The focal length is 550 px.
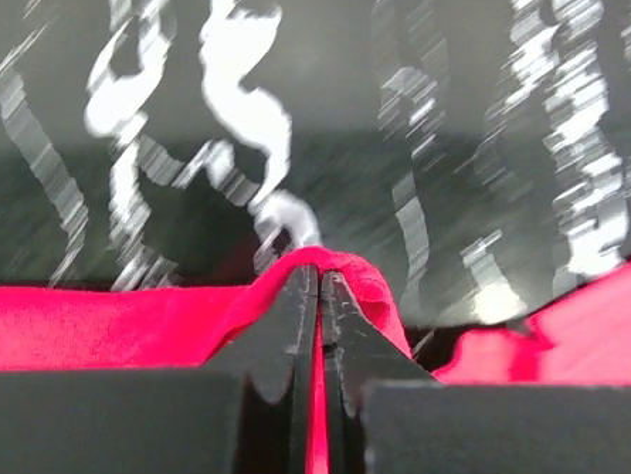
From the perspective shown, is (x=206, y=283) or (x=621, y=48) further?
(x=621, y=48)

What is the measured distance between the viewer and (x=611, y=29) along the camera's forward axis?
0.225m

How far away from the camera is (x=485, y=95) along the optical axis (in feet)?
0.703

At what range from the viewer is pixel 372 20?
0.667ft

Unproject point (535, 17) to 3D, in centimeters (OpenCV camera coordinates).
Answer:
(8.9, -8.9, 21.7)

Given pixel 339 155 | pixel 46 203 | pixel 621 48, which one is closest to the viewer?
pixel 46 203

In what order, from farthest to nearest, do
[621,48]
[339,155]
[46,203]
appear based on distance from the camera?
1. [621,48]
2. [339,155]
3. [46,203]

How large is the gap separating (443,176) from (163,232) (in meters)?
0.106

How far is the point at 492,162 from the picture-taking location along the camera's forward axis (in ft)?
0.709

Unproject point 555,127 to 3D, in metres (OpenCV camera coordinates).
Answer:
(0.098, -0.045, 0.221)

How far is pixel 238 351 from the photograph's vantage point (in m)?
0.093

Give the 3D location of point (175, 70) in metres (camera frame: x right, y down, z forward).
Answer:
(-0.048, -0.058, 0.189)

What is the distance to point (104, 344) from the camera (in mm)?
182

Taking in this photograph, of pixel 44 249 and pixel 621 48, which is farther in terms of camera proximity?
pixel 621 48

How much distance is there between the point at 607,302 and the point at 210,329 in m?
0.163

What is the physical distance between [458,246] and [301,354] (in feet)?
0.447

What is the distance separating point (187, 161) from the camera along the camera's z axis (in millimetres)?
192

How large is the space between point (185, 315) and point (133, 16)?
10.3 cm

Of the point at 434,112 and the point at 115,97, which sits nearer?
the point at 115,97

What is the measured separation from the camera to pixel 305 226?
20.1 cm

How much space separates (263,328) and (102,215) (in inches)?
4.15

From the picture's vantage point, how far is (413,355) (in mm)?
91

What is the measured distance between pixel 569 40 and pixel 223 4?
14.0 cm
